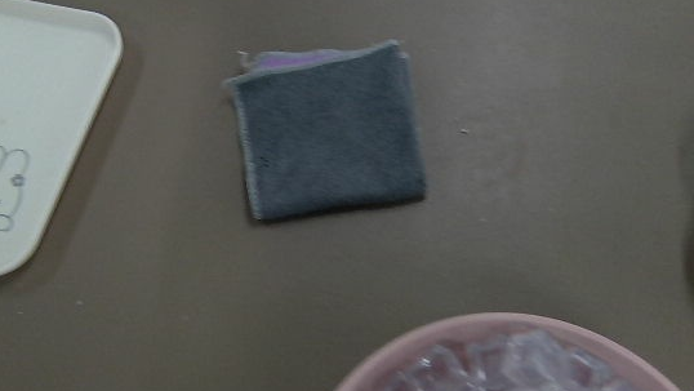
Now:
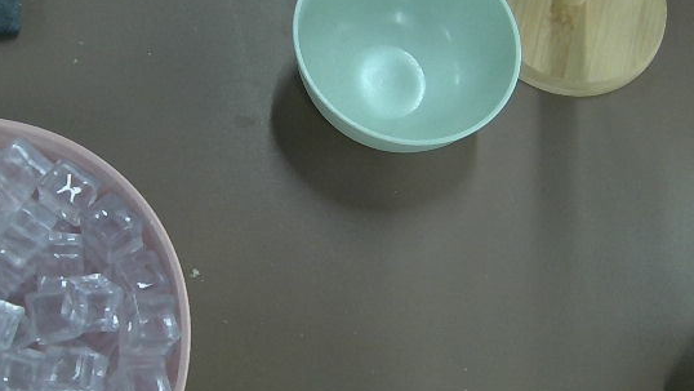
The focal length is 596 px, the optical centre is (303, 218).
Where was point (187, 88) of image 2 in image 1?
[590, 245]
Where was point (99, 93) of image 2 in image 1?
[507, 252]
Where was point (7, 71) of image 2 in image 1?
[419, 232]
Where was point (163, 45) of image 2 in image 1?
[559, 203]
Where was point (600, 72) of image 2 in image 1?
out of view
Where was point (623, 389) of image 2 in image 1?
out of view
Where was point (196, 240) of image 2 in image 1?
out of view
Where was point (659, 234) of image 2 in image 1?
out of view
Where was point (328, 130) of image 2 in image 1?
out of view
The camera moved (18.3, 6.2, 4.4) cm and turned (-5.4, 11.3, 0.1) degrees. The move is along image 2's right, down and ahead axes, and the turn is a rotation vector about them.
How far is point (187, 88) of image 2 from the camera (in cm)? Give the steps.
Same point in image 1: (590, 245)
Lens distortion: small
With the camera's turn undone = (590, 245) rotated by (5.4, -11.3, -0.1) degrees = (456, 188)
Parallax in x = 456 - 187 = 269 px
Pixels from centre = 456 - 303 = 153 px
Depth = (focal length · move right - pixels from centre · move ahead) / parallax = (596 · 18.3 - 153 · 4.4) / 269 = (10906.8 - 673.2) / 269 = 10233.6 / 269 = 38.0 cm
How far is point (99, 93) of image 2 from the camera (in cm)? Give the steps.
Same point in image 1: (507, 252)
Lens distortion: small
With the camera's turn undone = (507, 252) rotated by (5.4, -11.3, -0.1) degrees = (382, 195)
Parallax in x = 382 - 99 = 283 px
Pixels from centre = 382 - 303 = 79 px
Depth = (focal length · move right - pixels from centre · move ahead) / parallax = (596 · 18.3 - 79 · 4.4) / 283 = (10906.8 - 347.6) / 283 = 10559.2 / 283 = 37.3 cm
